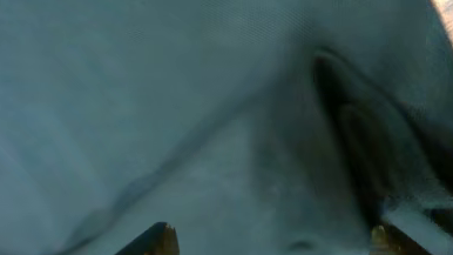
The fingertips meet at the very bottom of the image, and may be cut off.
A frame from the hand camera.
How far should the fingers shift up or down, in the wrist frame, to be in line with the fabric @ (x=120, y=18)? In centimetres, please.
4.2cm up

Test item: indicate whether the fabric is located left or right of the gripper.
left

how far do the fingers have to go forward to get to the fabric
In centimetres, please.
6.9cm

